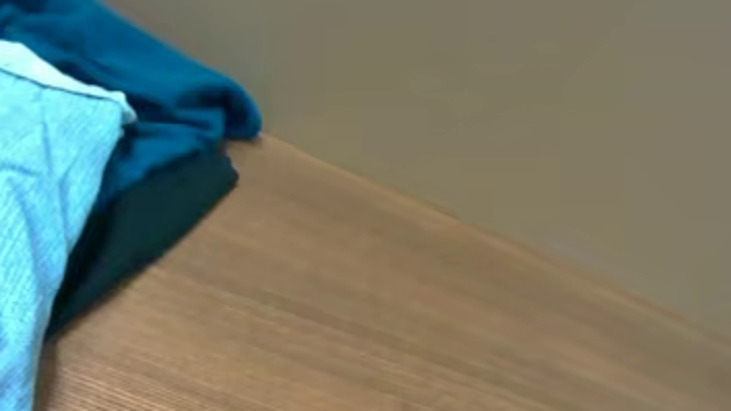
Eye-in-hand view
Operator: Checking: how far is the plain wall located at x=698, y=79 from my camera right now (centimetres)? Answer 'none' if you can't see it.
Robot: 55.1
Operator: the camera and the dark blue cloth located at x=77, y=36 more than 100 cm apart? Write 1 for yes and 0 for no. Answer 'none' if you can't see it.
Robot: 0
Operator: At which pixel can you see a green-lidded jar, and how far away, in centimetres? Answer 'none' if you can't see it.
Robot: none
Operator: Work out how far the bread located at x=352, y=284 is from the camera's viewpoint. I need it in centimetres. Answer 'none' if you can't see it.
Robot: none
